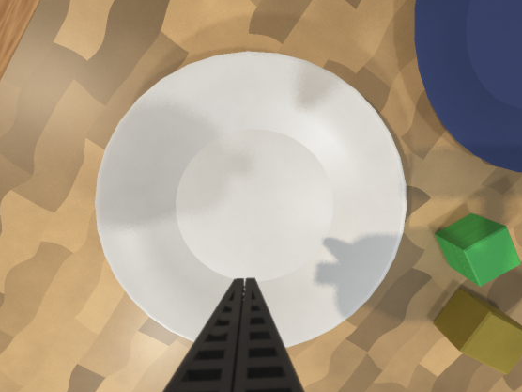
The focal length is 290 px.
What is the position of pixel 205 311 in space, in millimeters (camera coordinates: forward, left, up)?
(197, 38, -79)

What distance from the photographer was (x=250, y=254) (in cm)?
20.1

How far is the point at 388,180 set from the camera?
176 millimetres

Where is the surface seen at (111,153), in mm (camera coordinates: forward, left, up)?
(162, 84, 24)

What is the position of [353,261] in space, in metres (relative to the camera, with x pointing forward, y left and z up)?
(0.195, -0.063, -0.045)

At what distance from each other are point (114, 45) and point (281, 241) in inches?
6.33

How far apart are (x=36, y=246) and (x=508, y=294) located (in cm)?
35.3

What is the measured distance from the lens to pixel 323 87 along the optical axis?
16.2cm

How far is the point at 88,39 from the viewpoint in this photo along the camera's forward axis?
0.171m

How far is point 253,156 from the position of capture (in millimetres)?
186

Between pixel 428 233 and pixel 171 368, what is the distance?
0.721 feet

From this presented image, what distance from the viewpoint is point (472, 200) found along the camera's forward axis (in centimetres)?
20.4

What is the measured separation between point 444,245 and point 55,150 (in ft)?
0.885

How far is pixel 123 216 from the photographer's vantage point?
0.177 m

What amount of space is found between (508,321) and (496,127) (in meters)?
0.133

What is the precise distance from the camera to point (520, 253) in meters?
0.216

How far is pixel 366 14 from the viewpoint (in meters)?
0.174
